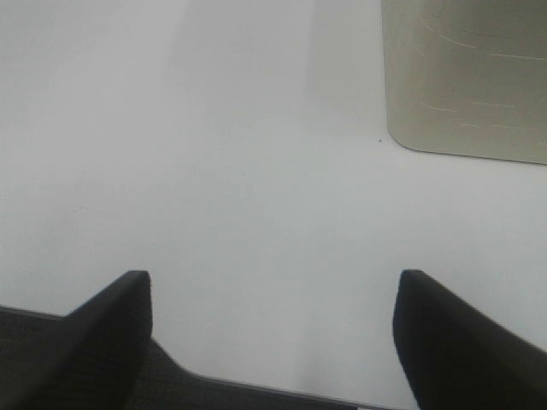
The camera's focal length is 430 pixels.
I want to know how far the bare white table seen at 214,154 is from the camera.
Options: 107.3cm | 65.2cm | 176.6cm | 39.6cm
39.6cm
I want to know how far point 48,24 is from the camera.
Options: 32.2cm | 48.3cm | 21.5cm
48.3cm
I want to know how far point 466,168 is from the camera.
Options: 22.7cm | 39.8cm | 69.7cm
39.8cm
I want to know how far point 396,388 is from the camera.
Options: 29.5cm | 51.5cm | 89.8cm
29.5cm
